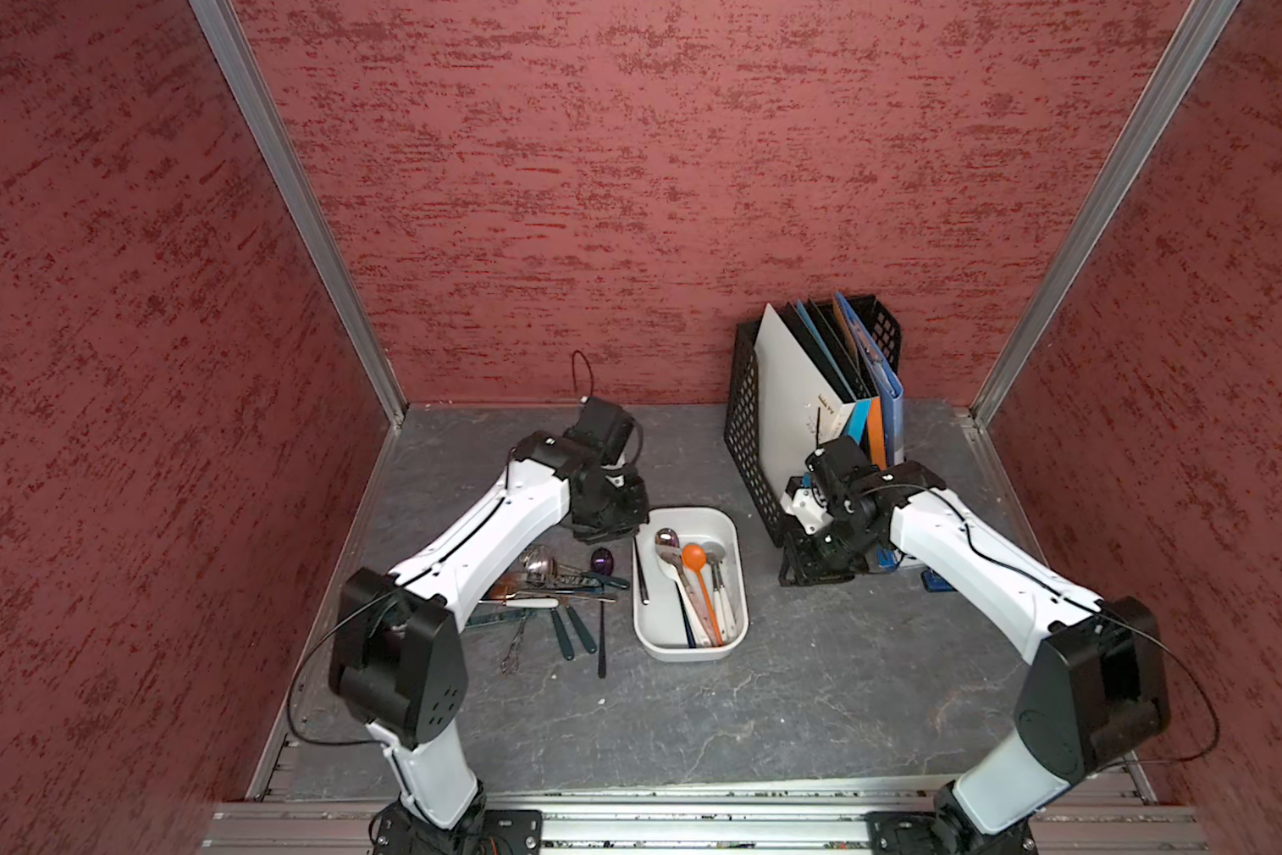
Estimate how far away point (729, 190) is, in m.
0.913
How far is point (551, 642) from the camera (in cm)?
92.2
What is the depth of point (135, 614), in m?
0.653
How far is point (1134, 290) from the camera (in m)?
0.879
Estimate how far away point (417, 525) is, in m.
1.053
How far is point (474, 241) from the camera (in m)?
0.993
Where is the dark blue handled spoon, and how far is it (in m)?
(666, 539), 1.014 m
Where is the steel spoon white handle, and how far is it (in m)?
(714, 551), 1.010 m
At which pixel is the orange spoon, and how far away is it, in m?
(693, 556), 0.996 m
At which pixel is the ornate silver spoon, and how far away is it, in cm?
(510, 664), 89.7 cm
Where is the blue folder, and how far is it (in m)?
(892, 392), 0.846 m
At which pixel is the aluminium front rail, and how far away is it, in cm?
(268, 841), 76.7 cm
